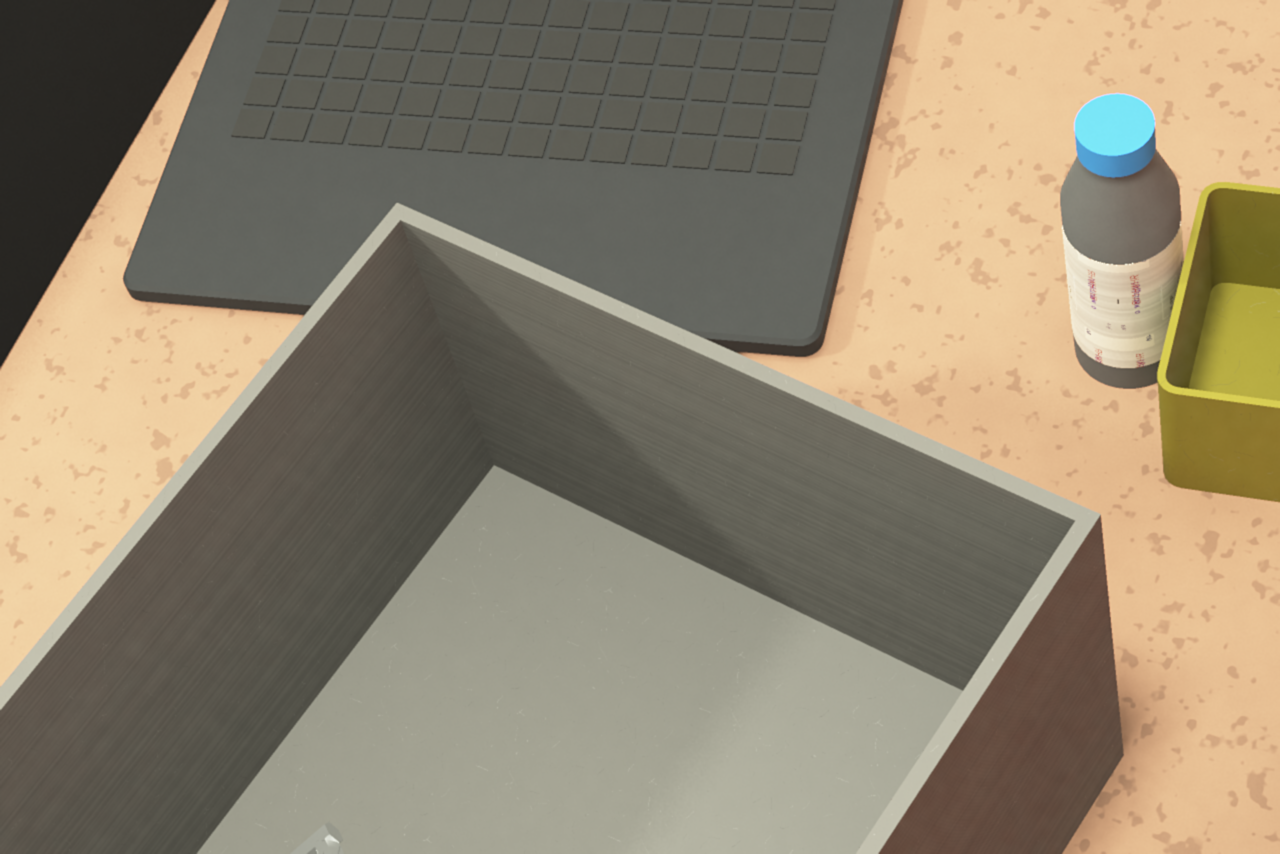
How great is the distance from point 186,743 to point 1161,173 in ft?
1.409

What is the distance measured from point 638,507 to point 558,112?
22.9 centimetres

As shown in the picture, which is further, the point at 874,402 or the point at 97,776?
the point at 874,402

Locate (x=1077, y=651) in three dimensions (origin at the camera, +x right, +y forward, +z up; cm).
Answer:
(15.1, 106.8, -7.8)

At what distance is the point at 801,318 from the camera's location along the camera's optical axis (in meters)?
1.295

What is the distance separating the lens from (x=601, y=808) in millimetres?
1191

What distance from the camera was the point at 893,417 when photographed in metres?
1.273

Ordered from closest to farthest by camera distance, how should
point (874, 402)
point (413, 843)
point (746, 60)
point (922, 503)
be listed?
point (922, 503) < point (413, 843) < point (874, 402) < point (746, 60)

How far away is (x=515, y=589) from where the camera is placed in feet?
4.115

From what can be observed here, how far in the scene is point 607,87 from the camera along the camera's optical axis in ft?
4.549

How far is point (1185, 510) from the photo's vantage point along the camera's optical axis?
1.224 meters

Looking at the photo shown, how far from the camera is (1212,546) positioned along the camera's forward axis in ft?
3.979

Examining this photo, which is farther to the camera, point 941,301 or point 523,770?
point 941,301

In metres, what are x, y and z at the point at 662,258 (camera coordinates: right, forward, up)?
(0.010, 1.326, 0.072)

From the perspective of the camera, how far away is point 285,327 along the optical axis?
1356 mm

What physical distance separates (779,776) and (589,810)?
0.245ft

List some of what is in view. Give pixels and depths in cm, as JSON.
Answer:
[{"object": "laptop", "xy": [532, 151], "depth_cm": 137.2}]

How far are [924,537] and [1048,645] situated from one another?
0.278 ft
